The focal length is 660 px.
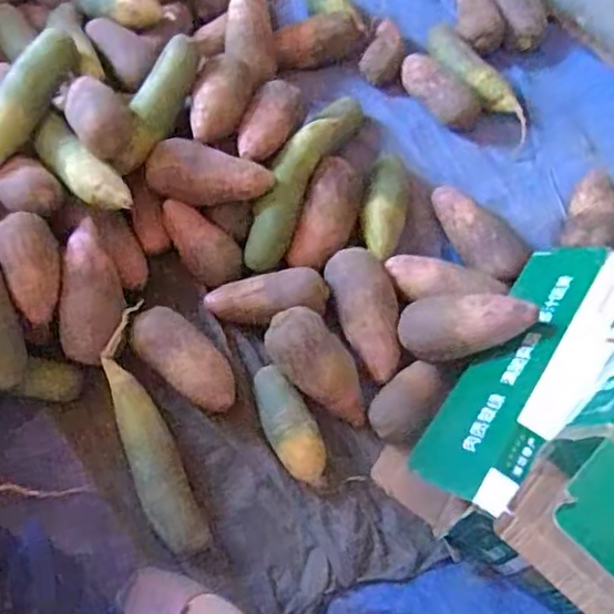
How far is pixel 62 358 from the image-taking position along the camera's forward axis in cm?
74.7

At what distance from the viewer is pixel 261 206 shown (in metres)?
0.82

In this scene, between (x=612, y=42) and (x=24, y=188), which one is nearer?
(x=24, y=188)

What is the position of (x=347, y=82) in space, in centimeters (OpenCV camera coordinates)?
(6.1, -34.9, 102.5)

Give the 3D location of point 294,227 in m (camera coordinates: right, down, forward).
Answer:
(-0.018, -0.102, 0.847)

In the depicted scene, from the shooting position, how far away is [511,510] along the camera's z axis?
24.69 inches

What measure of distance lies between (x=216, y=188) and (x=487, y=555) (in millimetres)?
510

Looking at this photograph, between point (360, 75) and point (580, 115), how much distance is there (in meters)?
0.34

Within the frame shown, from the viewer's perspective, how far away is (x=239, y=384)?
32.05 inches

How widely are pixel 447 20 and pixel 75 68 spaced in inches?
23.11

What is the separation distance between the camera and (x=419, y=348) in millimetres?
775

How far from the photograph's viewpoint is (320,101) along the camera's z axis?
3.254 feet

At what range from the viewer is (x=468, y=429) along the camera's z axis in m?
0.70

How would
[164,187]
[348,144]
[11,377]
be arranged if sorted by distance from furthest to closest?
[348,144] > [164,187] > [11,377]

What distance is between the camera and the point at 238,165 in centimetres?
80.4

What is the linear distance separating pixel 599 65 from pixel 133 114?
73.3 centimetres

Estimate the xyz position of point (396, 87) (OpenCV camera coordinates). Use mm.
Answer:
(139, -347, 1044)

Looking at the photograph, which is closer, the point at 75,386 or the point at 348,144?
the point at 75,386

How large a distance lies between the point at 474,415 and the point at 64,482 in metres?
0.45

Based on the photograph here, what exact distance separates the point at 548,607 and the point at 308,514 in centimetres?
26.6

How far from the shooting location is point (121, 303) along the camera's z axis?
763 millimetres

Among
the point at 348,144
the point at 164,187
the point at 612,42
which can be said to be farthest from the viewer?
the point at 612,42
